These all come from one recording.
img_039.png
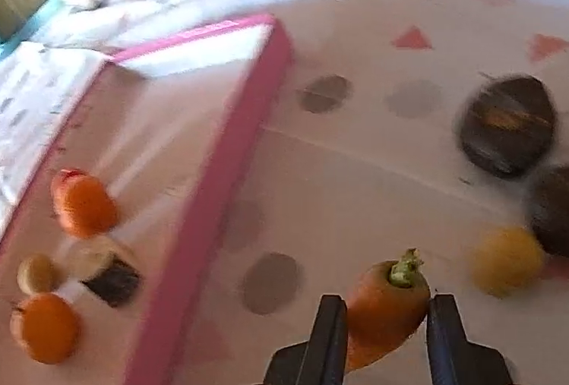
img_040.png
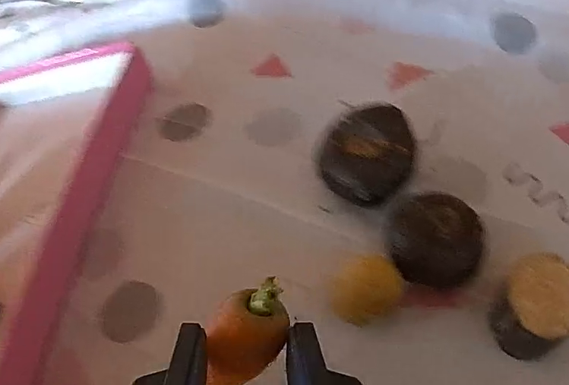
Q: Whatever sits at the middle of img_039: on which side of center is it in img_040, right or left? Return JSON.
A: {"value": "left"}
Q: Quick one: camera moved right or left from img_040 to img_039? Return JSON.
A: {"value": "left"}
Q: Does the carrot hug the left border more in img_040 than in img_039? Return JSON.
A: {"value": "yes"}
